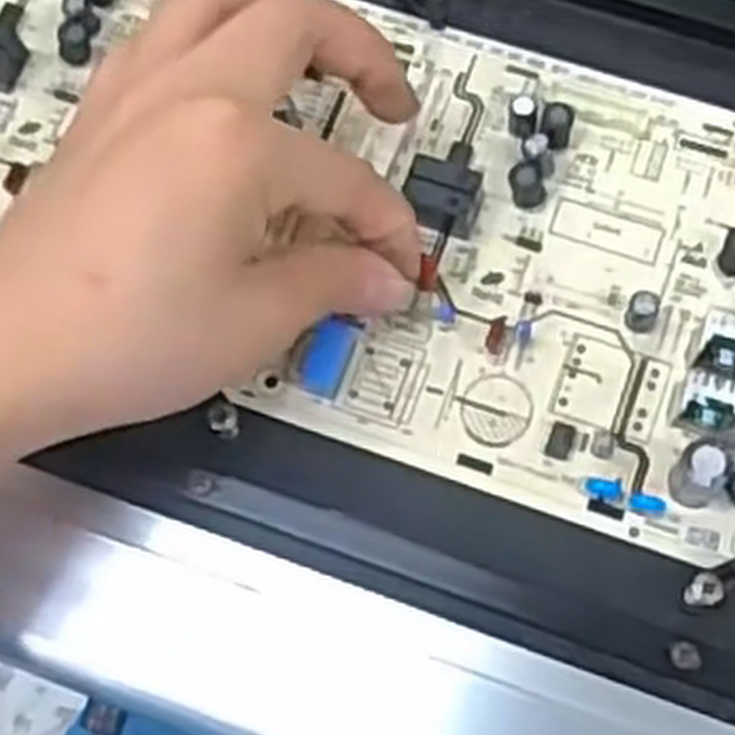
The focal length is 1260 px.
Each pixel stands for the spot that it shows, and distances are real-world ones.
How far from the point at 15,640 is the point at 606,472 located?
158mm

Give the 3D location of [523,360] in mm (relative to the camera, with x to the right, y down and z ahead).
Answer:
(43, -2, 345)

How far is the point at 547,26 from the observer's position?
14.85 inches

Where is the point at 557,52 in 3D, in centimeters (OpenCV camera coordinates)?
(5.7, -9.5, 37.5)

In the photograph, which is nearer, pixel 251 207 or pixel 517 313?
pixel 251 207

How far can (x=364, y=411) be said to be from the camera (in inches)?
13.58

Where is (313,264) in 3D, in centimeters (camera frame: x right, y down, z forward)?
(-1.3, -2.6, 31.3)

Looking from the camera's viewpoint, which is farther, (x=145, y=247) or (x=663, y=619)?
(x=663, y=619)

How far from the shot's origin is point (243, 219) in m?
0.279

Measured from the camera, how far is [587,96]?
14.30 inches

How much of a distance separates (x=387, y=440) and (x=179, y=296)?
8.7cm

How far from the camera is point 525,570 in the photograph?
0.329m

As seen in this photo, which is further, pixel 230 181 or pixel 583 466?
pixel 583 466

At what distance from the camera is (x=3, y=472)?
0.335 meters

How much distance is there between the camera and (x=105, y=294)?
0.267 m

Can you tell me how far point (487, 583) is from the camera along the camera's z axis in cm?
32.8

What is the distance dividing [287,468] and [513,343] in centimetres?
7.0

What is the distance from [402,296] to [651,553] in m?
0.094

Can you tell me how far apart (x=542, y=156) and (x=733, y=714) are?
0.524ft

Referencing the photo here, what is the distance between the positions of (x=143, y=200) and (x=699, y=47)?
0.623 feet

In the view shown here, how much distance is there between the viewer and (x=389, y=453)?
34.1 cm
